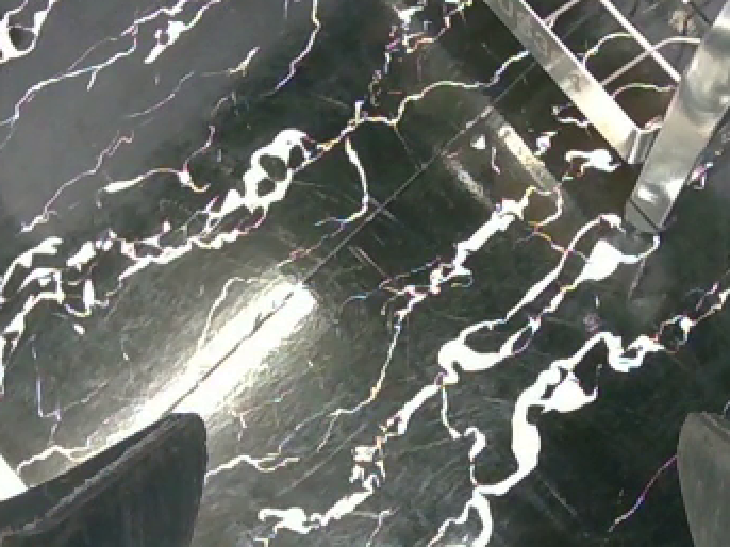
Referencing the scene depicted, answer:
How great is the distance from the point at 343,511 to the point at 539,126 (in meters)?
0.196

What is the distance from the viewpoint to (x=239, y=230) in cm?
40.0

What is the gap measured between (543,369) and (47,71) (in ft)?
0.948

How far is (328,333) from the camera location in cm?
37.9

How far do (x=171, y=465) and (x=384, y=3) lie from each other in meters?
0.330

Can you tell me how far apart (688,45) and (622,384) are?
164 mm

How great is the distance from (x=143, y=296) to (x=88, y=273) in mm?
31

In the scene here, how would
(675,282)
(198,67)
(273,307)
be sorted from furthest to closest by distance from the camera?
(198,67) → (273,307) → (675,282)

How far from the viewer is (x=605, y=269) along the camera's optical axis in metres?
0.363

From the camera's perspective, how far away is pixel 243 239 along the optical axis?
398 mm

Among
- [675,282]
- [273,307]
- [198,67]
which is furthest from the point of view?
[198,67]

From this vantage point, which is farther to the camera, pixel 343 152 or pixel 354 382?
pixel 343 152

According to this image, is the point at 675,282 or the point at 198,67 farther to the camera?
the point at 198,67

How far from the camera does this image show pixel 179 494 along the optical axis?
13.8cm

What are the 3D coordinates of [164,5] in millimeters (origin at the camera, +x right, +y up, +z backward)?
(-100, 134, -440)

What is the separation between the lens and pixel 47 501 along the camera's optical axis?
10.4 centimetres

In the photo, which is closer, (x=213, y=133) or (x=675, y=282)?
(x=675, y=282)

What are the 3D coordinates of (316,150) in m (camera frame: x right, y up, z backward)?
(-0.022, 0.058, -0.404)

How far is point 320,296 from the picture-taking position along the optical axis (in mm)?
384

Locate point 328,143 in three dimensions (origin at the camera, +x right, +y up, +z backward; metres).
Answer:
(-0.016, 0.061, -0.404)

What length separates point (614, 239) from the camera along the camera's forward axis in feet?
1.201

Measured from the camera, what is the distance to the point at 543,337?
360 mm
